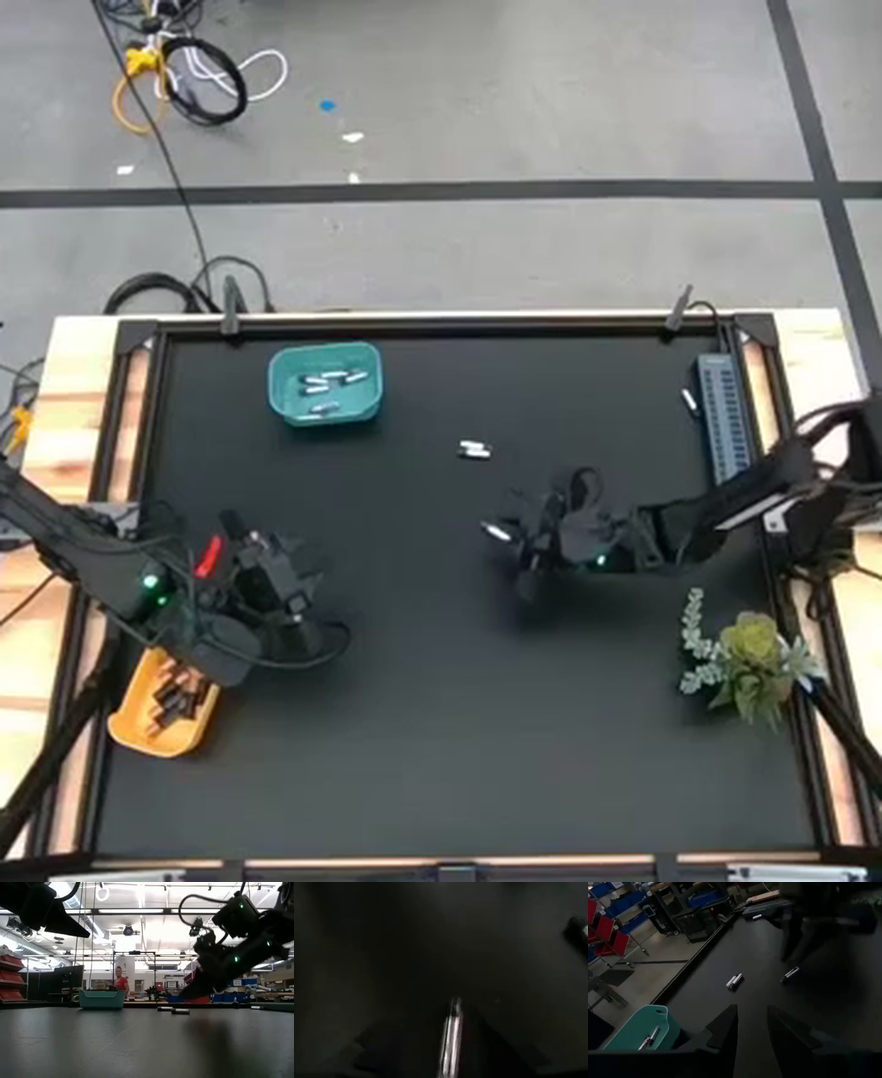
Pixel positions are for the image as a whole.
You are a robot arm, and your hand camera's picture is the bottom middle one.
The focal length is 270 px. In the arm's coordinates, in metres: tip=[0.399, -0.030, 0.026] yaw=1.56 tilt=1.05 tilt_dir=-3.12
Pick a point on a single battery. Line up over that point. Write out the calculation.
Single battery: at (450, 1041)
Where the gripper would land: (432, 1049)
Gap right in the picture ≈ 0.009 m
Gap up in the picture ≈ 0.003 m
Picture right, in the arm's axes = (cos(yaw), sin(yaw)) = (cos(1.56), sin(1.56)) = (0.011, 1.000)
Picture up, in the arm's axes = (-sin(yaw), cos(yaw)) = (-1.000, 0.011)
Move = gap right × picture right + gap up × picture up = 0.009 × (0.011, 1.000) + 0.003 × (-1.000, 0.011) = (-0.003, 0.009) m
Goal = tip + move = (0.399, -0.030) + (-0.003, 0.009) = (0.396, -0.021) m
Length of the move = √((-0.003)² + 0.009²) = 0.009 m
Already lined up (within 0.02 m)? 0.009 < 0.02, so yes
